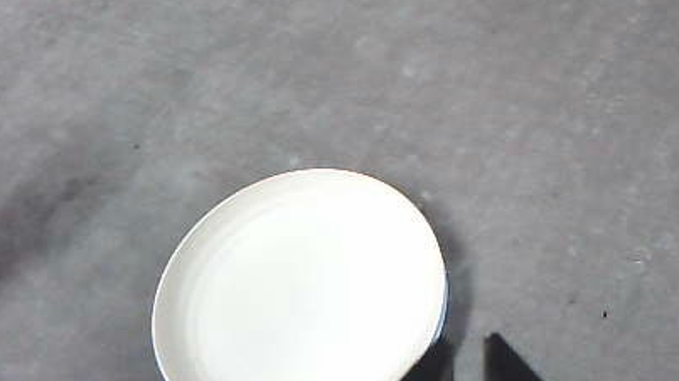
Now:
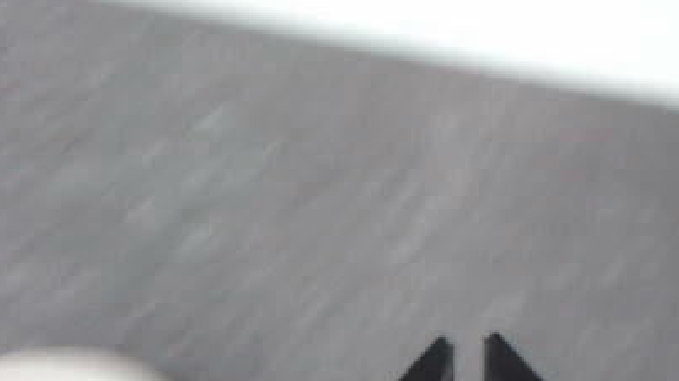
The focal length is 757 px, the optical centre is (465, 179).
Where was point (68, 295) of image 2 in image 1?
[319, 117]
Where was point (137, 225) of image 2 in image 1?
[361, 55]
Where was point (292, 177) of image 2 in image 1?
[485, 6]
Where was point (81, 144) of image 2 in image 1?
out of view
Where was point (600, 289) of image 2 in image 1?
out of view
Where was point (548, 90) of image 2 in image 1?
out of view
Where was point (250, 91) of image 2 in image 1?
out of view
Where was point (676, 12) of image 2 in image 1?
out of view
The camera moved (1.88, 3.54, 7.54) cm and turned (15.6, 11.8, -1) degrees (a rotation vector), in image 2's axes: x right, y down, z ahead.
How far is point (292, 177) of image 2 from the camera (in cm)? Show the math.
Match in image 1: (485, 6)
Lens distortion: small
Without the rotation = (485, 6) rotated by (-15.6, -11.8, 1) degrees = (329, 214)
Shift in x = 329 - 292 = 37 px
Pixels from centre = 329 - 465 = -136 px
Depth = (focal length * move right - pixels from centre * move ahead) / shift = (757 * 1.88 - (-136) * 7.54) / 37 = (1423.16 - (-1025.44)) / 37 = 2448.6 / 37 = 66.2 cm
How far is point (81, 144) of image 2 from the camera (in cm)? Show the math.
Match in image 1: out of view, so can't triangulate
Depth by eye ~ 68.2 cm
